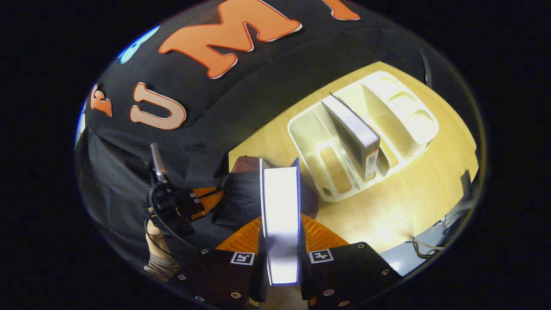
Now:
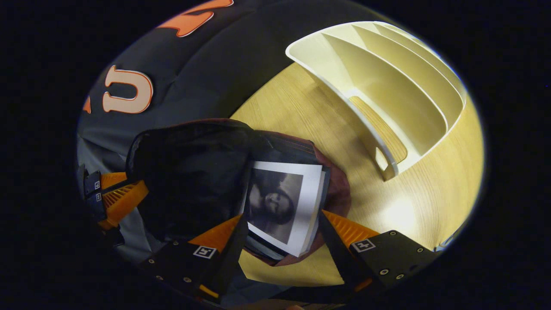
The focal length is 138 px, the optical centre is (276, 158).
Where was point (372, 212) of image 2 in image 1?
[328, 217]
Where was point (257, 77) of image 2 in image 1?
[267, 115]
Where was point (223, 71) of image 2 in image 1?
[242, 111]
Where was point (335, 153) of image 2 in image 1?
[311, 182]
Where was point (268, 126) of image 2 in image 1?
[271, 157]
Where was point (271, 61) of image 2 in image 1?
[279, 105]
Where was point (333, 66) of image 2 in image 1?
[316, 131]
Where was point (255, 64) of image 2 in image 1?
[267, 107]
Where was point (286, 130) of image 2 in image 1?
[284, 163]
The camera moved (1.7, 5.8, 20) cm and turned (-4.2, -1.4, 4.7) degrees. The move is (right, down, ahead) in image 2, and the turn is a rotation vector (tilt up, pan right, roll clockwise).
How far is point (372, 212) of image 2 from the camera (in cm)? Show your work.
Match in image 1: (328, 217)
Lens distortion: too large to triangulate
Depth ~ 18.4 cm
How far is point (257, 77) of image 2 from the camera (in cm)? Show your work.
Match in image 1: (267, 115)
Lens distortion: too large to triangulate
Depth ~ 41.3 cm
